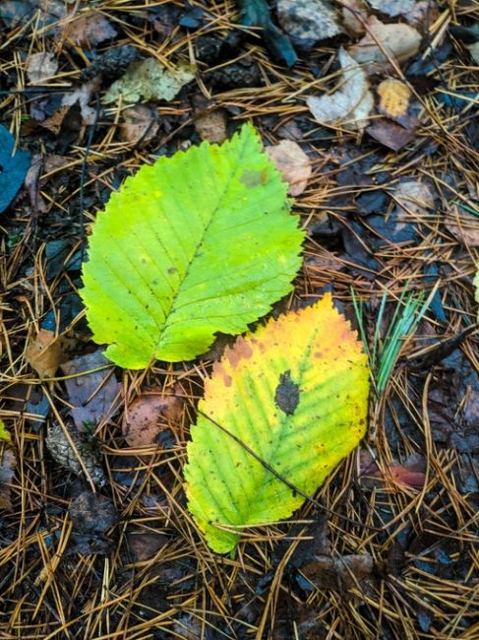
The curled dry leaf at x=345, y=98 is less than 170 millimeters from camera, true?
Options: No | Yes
No
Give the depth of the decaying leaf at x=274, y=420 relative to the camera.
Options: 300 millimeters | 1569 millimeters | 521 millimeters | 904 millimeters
300 millimeters
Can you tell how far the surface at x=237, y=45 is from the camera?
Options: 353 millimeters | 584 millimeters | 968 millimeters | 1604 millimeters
353 millimeters
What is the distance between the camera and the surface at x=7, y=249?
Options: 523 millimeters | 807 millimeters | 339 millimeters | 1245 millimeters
339 millimeters
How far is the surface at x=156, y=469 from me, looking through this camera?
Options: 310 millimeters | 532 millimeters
310 millimeters
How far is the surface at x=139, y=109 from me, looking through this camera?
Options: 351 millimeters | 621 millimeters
351 millimeters
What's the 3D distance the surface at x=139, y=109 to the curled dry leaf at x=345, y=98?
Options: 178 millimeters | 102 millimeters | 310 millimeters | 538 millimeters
102 millimeters
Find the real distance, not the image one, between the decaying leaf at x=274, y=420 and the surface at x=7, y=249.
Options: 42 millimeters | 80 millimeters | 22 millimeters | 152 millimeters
152 millimeters
